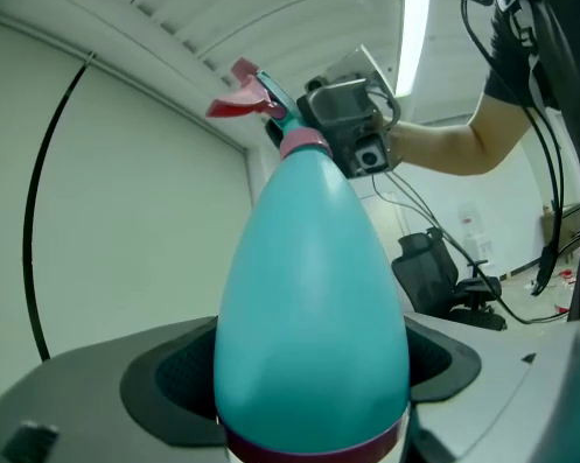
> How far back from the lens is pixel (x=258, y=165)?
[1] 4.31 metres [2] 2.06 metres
[2] 2.06 metres
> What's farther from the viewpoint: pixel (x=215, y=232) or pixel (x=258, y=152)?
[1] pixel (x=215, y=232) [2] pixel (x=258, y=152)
[2] pixel (x=258, y=152)
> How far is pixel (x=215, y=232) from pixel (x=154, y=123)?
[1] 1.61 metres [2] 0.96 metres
[2] 0.96 metres
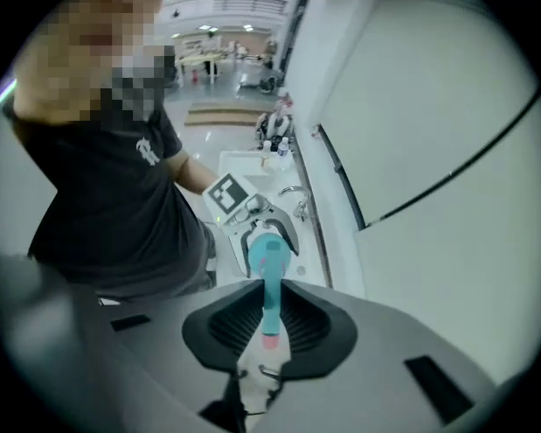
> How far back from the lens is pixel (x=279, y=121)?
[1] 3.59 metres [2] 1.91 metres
[2] 1.91 metres
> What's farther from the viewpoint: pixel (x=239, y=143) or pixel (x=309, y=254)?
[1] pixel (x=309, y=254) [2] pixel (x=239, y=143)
[2] pixel (x=239, y=143)
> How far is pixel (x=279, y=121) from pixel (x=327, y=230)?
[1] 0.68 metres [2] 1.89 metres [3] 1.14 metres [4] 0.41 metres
[2] 1.89 metres
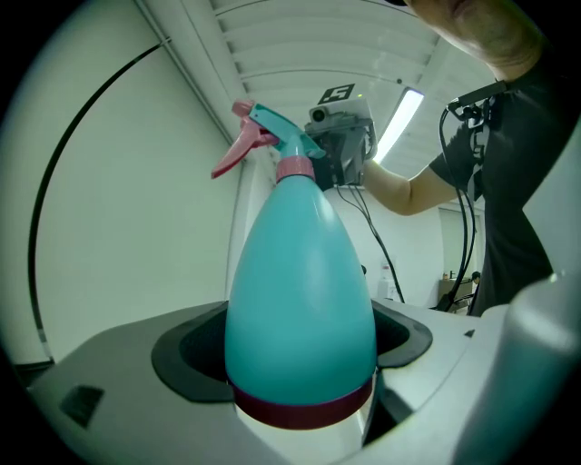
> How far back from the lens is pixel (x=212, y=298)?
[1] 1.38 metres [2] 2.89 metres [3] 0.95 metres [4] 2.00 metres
[1] 1.38 metres
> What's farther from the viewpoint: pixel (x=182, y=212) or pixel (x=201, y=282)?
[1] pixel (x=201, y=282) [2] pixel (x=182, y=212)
[1] pixel (x=201, y=282)
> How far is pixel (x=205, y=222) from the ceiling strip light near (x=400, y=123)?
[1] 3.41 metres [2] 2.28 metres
[2] 2.28 metres
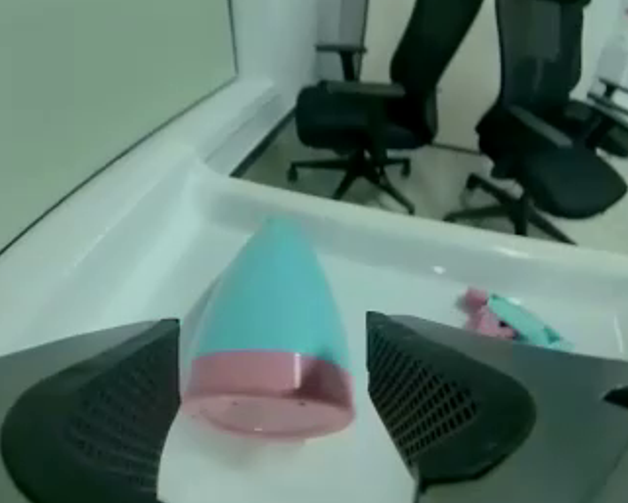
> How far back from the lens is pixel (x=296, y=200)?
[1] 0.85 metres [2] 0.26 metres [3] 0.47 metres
[2] 0.26 metres
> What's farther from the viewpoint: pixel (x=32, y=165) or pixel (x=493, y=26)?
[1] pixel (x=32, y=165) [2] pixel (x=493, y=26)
[2] pixel (x=493, y=26)
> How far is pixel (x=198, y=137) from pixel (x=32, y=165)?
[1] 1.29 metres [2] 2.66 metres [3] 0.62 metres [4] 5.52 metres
[3] 0.62 metres
